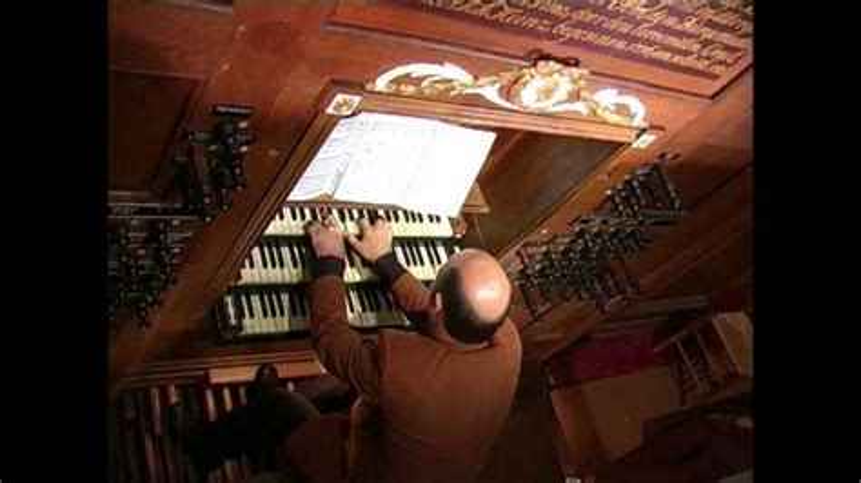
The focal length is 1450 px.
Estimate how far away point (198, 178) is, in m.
4.42
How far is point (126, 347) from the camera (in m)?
4.25
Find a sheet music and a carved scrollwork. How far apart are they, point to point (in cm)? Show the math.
Sheet music: pixel (398, 164), depth: about 469.5 cm
Carved scrollwork: pixel (518, 89), depth: about 471.8 cm
Gap in the image plane: about 45.9 cm
Depth gap = 471.8 - 469.5 = 2.3 cm
Distance = sqrt(gap in the image plane^2 + depth gap^2) = sqrt(45.9^2 + 2.3^2) = 46.0 cm
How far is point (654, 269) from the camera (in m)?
5.07
